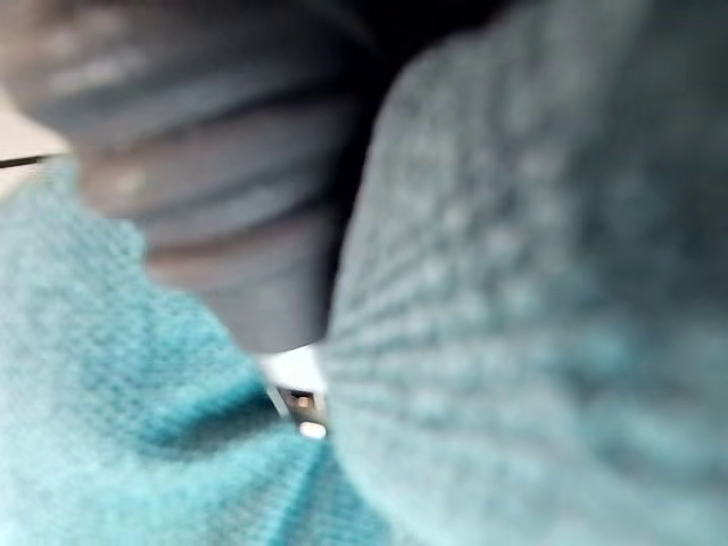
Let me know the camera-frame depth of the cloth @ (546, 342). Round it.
around 4 cm
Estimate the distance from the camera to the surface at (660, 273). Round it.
around 3 cm
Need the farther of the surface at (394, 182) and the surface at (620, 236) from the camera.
the surface at (394, 182)
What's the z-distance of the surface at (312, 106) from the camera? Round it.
around 6 cm
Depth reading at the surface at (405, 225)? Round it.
around 6 cm
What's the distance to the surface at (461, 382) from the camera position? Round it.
around 5 cm
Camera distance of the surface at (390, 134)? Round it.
around 7 cm
